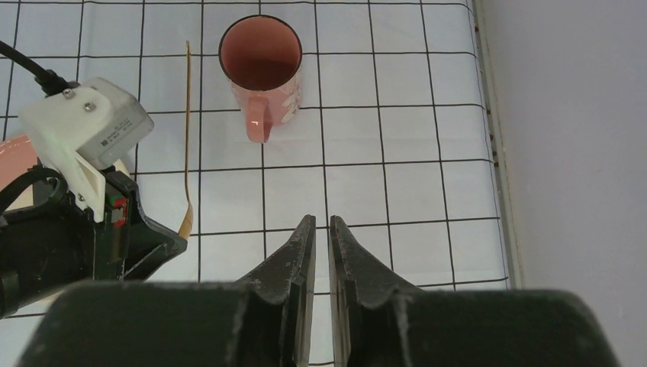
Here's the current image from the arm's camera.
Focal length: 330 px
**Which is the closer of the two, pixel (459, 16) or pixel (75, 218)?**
pixel (75, 218)

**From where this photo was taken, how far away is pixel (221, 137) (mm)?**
441

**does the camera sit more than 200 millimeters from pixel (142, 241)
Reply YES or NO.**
YES

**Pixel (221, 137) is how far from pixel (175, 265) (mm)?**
174

